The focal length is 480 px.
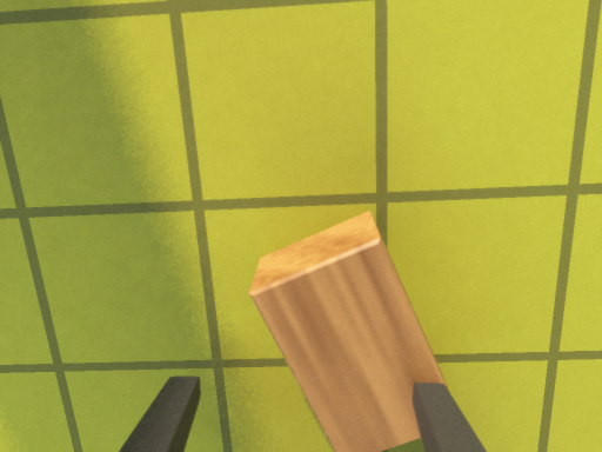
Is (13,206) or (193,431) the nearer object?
(13,206)

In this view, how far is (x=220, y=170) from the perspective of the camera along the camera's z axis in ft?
0.424

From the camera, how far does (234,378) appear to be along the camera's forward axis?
0.149m

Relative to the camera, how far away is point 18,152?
0.130 meters

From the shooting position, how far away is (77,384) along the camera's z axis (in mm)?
152

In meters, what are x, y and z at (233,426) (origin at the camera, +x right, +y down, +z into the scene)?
(-0.022, 0.065, 0.154)

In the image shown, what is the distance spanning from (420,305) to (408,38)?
0.240 ft

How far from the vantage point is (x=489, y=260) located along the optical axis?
0.134 meters

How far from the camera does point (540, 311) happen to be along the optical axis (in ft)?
0.452

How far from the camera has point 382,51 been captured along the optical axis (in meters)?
0.119

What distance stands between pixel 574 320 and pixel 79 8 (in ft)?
0.520

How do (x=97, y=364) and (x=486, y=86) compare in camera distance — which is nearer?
(x=486, y=86)

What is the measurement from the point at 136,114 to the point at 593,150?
120 mm

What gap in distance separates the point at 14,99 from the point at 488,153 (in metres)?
0.126

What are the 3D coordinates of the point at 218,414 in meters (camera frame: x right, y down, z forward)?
(-0.027, 0.061, 0.153)

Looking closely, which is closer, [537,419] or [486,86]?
[486,86]

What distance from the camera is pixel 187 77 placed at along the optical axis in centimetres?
12.2
